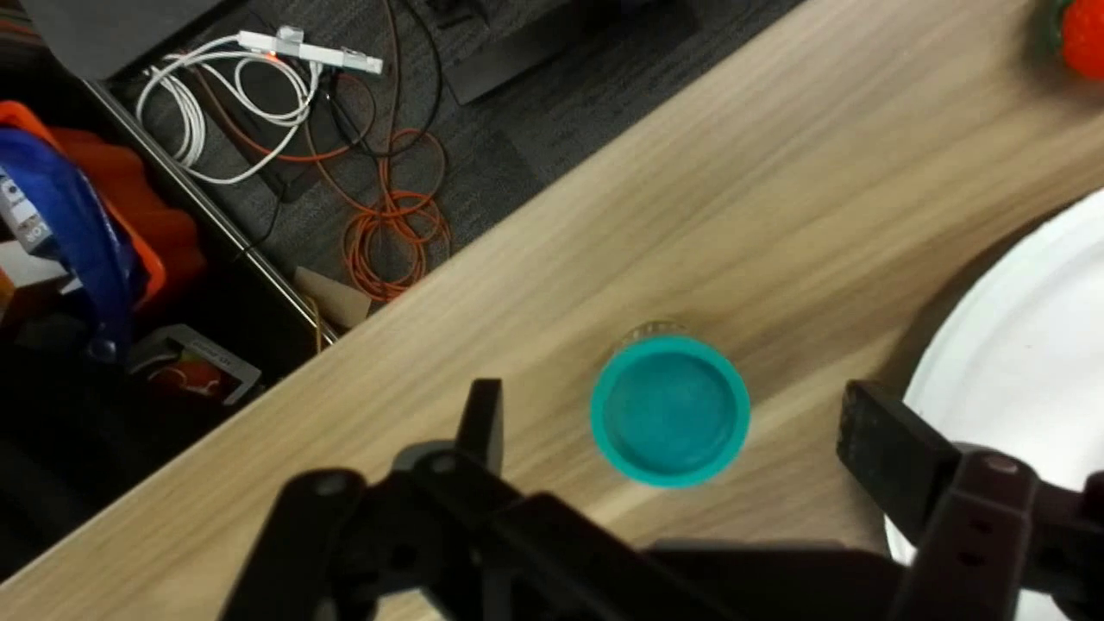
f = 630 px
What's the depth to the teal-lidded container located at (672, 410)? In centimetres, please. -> Around 20.8 centimetres.
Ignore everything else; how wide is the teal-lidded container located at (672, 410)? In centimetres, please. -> Around 5.1 centimetres.
